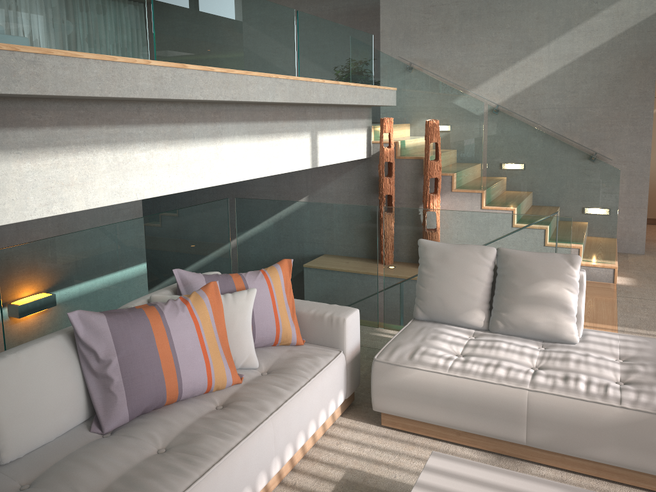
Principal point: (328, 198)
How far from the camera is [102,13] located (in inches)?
114

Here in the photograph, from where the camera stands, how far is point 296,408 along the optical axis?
261 cm

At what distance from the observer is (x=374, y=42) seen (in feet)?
34.6

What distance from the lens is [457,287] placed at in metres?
3.39

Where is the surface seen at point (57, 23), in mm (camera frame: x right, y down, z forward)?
(-1275, -827, 2674)

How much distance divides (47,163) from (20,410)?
116cm

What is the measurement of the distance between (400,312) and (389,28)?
4574 mm

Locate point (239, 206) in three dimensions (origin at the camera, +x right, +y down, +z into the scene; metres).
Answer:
(-0.77, 0.07, 4.93)

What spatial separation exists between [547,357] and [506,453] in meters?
0.53

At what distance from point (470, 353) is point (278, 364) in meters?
1.03

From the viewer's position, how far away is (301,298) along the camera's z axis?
15.6 feet

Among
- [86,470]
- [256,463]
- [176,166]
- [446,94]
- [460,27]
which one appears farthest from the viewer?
[460,27]

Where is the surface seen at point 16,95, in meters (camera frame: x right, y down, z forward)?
(-1.29, -0.43, 2.35)

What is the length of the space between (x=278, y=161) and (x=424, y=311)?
6.06ft

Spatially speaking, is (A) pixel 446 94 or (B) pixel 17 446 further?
(A) pixel 446 94

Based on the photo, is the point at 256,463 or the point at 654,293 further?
the point at 654,293

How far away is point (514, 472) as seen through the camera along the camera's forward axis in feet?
7.38

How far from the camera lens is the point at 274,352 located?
3.06 metres

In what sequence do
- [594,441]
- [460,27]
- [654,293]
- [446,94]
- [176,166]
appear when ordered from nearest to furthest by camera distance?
[594,441] < [176,166] < [654,293] < [446,94] < [460,27]

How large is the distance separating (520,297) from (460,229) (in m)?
0.93

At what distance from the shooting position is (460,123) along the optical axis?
609cm

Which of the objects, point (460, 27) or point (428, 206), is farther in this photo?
point (460, 27)

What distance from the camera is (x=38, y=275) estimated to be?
331cm
